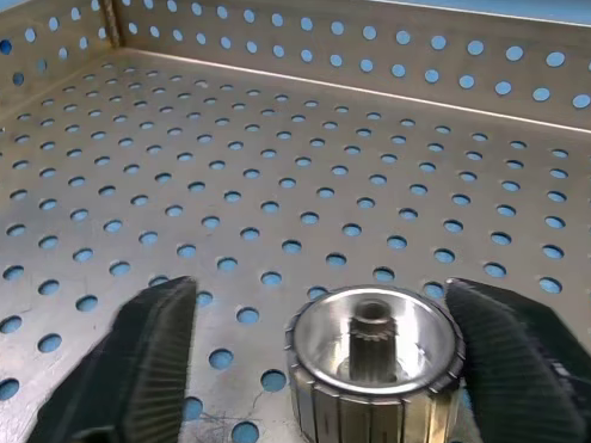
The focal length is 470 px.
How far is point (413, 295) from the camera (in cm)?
10.0
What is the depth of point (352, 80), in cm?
21.9
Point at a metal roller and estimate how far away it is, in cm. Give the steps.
Position in the image: (374, 350)
Endpoints: (291, 379), (459, 379)
Size in pixels = 459 - 291 = 168 px
Real size ~ 3.2 cm
Distance from the camera = focal length * real size / size in pixels = 470 * 3.2 / 168 = 9.0 cm
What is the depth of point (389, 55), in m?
0.207
